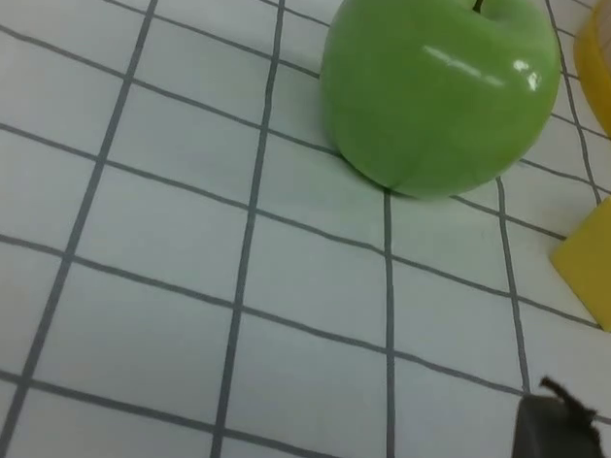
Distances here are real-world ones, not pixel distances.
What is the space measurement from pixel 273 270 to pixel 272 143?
0.061 meters

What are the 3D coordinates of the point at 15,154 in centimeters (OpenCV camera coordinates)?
(-8.8, -2.2, 26.7)

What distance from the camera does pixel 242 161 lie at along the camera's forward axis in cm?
30.5

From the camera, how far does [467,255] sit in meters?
0.313

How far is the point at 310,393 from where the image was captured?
0.818 ft

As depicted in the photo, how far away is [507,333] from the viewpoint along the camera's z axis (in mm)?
293

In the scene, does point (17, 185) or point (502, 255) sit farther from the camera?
point (502, 255)

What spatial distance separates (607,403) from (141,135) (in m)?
0.177

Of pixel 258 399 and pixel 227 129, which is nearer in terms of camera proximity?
pixel 258 399

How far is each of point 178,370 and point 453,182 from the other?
115mm

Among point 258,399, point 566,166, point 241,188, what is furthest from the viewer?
point 566,166

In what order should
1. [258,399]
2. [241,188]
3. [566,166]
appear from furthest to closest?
[566,166]
[241,188]
[258,399]

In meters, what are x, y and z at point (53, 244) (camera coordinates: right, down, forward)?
(-0.072, 0.004, 0.251)

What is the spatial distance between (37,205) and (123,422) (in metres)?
0.074

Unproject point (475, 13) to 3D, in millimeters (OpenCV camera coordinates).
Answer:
(50, -63, 258)

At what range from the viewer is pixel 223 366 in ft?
0.802

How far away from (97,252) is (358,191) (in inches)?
4.05

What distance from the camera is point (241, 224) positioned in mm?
284

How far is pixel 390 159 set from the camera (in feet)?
0.951

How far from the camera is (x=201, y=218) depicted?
27.9 cm

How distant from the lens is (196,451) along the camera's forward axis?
22.4cm

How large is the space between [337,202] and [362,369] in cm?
7.0

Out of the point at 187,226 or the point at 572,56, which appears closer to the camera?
the point at 187,226
